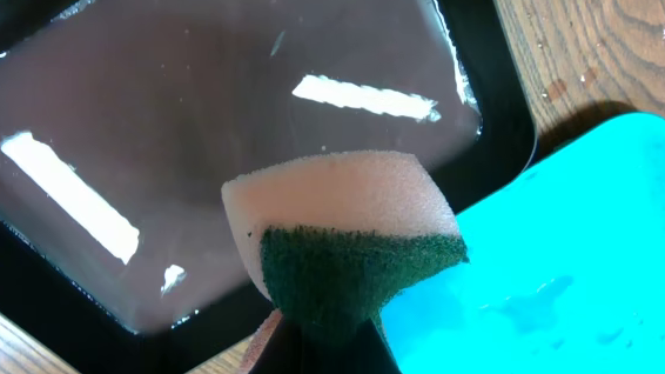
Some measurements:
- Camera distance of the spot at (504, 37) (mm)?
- Along the camera's viewing axis, the spot at (504, 37) is 171 millimeters out.
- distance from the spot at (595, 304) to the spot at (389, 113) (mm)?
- The distance of the spot at (595, 304) from the spot at (389, 113) is about 250 millimeters.
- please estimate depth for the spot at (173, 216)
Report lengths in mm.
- The spot at (173, 216) is at a depth of 216 millimeters.
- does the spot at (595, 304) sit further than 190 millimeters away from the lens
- Yes.
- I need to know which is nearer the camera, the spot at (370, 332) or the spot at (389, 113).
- Weighing the spot at (370, 332) against the spot at (389, 113) for camera distance, the nearer is the spot at (370, 332).
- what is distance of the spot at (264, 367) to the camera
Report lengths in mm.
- Relative to the camera, the spot at (264, 367) sits at a depth of 61 millimeters.
